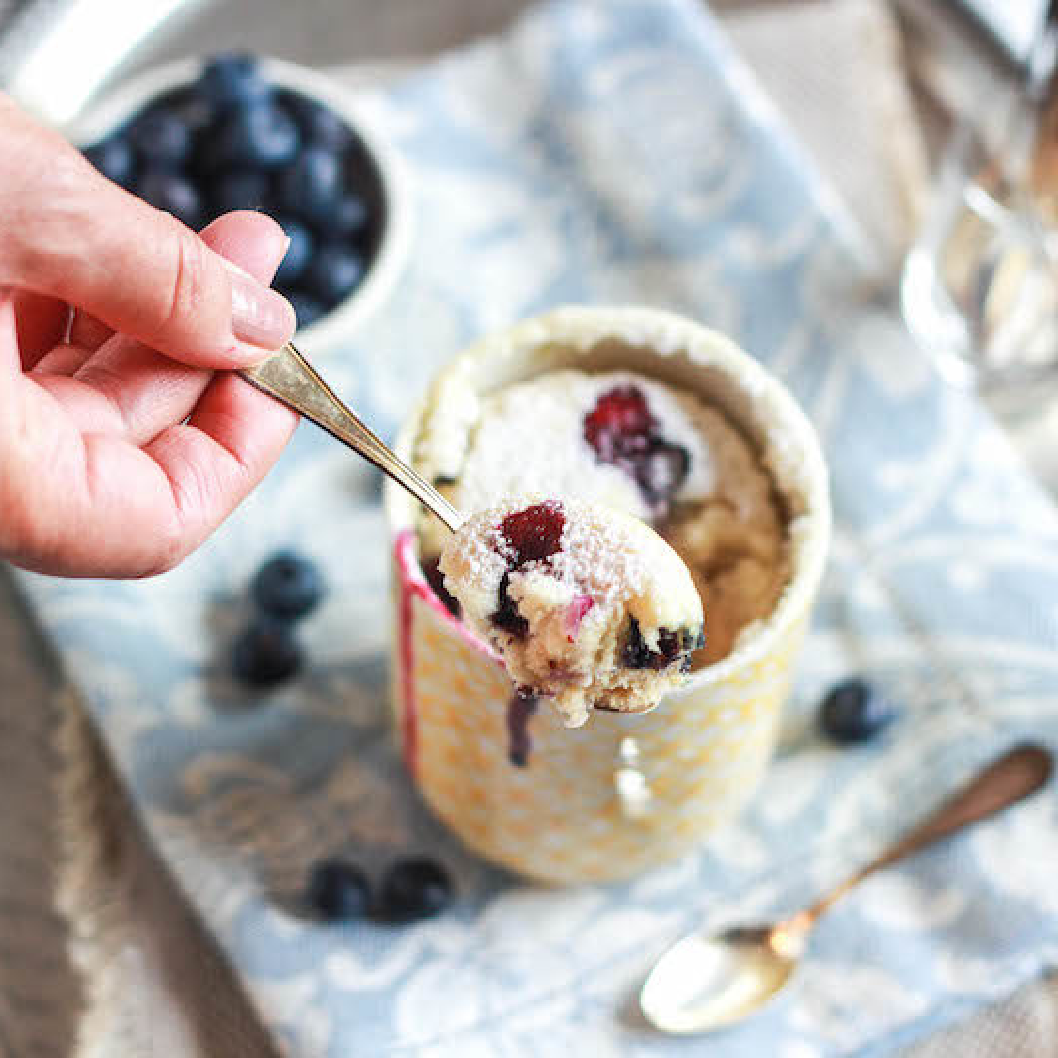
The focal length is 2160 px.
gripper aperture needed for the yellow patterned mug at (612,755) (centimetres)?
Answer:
Around 7.6 centimetres, I'd say.
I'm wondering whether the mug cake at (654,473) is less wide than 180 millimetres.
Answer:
yes
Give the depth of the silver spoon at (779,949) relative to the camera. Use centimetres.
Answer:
Maybe 43.3 centimetres.
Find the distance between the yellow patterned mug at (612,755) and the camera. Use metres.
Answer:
I'd say 0.392 metres.
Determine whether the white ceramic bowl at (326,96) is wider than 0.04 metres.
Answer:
yes
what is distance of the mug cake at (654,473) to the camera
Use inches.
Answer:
It's 15.9 inches away.
